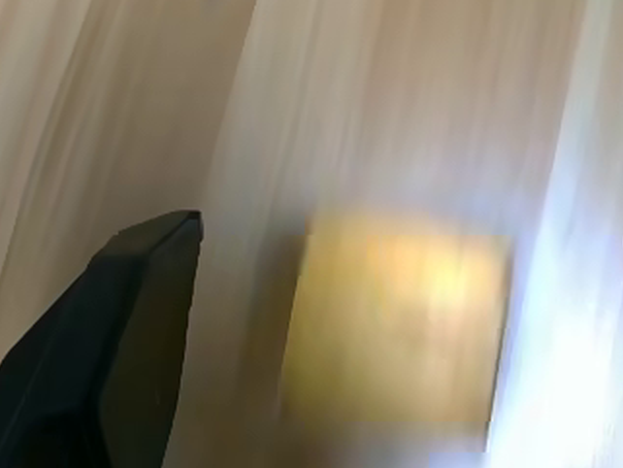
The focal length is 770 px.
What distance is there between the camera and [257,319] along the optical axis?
6.76 inches

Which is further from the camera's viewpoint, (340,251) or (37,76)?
(37,76)

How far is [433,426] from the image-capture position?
132 millimetres

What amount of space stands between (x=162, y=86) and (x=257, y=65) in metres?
0.02

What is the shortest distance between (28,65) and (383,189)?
87 mm

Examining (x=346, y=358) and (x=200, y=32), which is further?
(x=200, y=32)

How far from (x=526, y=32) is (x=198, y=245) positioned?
0.339 feet

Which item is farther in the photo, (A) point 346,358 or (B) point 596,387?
(B) point 596,387

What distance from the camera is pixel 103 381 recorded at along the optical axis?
3.21 inches

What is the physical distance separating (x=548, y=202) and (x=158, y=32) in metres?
0.10

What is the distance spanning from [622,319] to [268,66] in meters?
0.10

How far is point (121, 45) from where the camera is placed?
18.0 centimetres

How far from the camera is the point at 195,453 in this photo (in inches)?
6.63

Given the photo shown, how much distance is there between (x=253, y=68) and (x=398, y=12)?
3.7 centimetres

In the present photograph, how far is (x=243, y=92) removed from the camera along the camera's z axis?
0.586 feet

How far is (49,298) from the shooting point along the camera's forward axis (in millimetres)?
173

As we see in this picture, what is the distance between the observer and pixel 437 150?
17.6cm

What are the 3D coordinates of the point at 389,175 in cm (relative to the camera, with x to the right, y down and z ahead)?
(1.8, -1.4, 17.6)

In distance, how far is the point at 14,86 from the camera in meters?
0.18

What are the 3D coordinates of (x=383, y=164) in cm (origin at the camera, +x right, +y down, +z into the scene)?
(1.7, -1.6, 17.6)

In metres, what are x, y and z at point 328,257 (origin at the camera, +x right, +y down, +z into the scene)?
(0.003, 0.004, 0.138)
